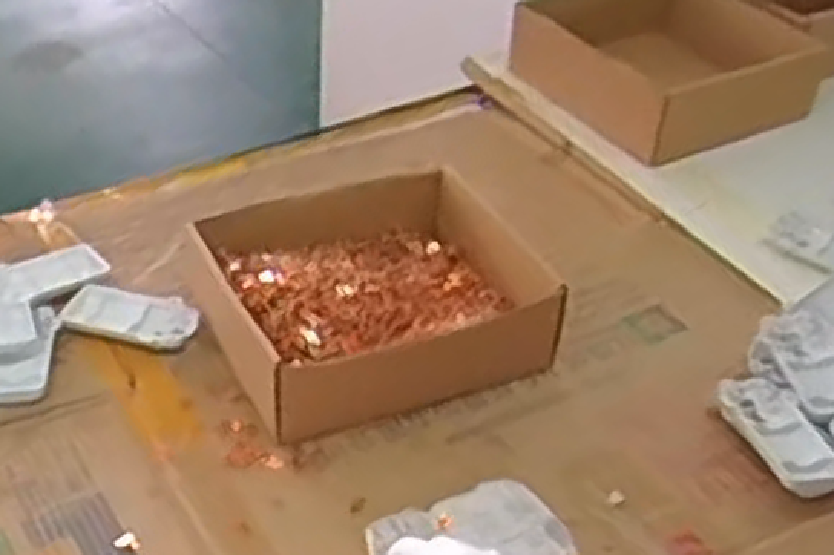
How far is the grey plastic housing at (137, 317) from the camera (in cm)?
87.1
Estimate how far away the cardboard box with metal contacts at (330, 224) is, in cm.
86.0
